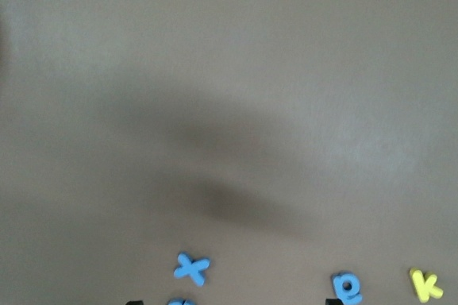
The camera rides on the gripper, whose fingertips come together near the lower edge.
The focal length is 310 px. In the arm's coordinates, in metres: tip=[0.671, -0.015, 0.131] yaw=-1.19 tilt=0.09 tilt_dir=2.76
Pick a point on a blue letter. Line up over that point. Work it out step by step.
Blue letter: at (348, 287)
Spot straight below the gripper: (252, 228)
Error right in the image ~ 0.094 m
Error up in the image ~ -0.061 m
Image right, in the arm's axes = (cos(yaw), sin(yaw)) = (cos(-1.19), sin(-1.19)) = (0.372, -0.928)
Image up, in the arm's axes = (-sin(yaw), cos(yaw)) = (0.928, 0.372)
Move = error right * image right + error up * image up = 0.094 * (0.372, -0.928) + (-0.061) * (0.928, 0.372) = (-0.022, -0.110) m
Target = tip + move = (0.671, -0.015) + (-0.022, -0.110) = (0.649, -0.125) m
Distance to move = sqrt((-0.022)**2 + (-0.110)**2) = 0.112 m
Lined up to begin with (within 0.02 m)? 0.112 >= 0.02, so no
